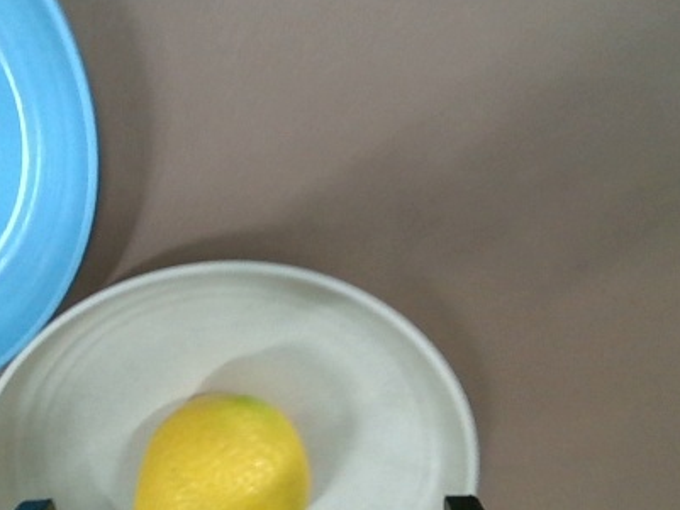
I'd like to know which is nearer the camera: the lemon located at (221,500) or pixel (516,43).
lemon located at (221,500)

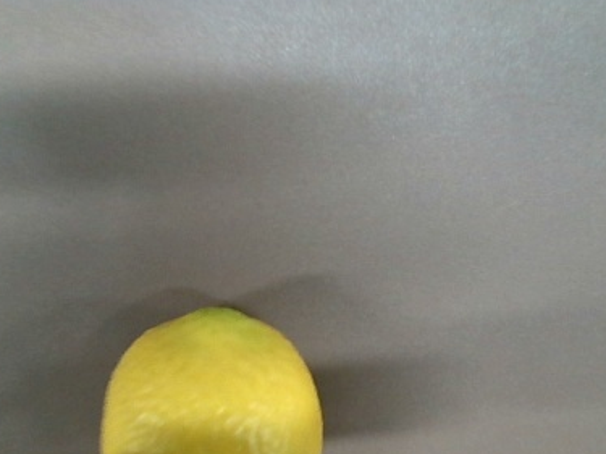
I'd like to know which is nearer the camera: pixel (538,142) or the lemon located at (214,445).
lemon located at (214,445)

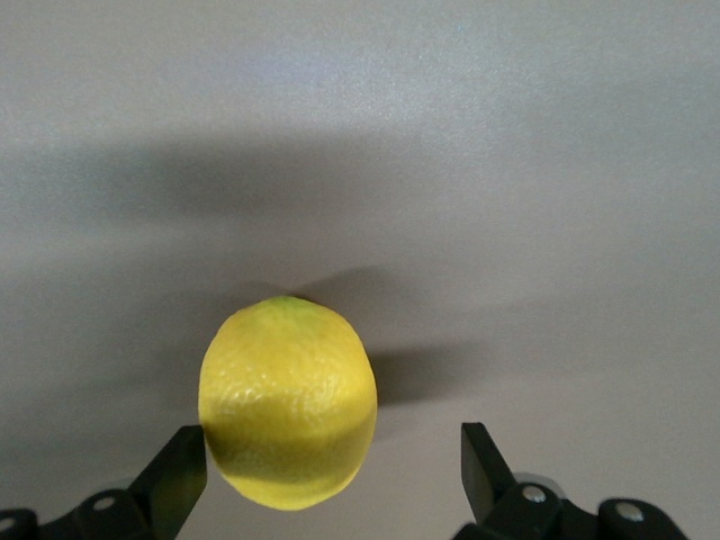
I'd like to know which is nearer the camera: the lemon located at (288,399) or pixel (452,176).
lemon located at (288,399)

